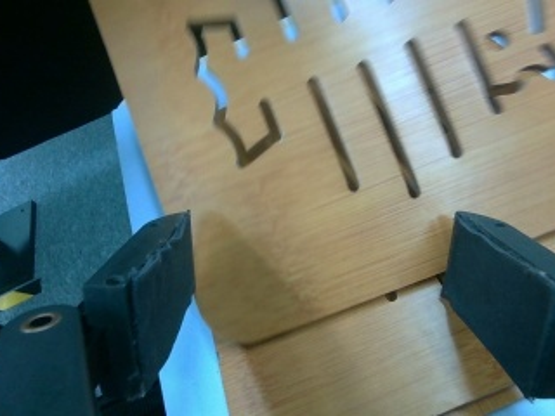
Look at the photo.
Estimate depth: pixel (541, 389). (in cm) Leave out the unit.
6.1
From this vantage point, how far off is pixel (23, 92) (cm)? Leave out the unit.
98.6
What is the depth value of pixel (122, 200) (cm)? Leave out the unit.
114.3
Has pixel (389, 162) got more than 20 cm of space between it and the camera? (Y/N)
N
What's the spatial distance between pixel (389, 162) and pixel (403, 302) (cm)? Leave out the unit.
4.7
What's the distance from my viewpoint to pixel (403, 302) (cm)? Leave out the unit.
10.4
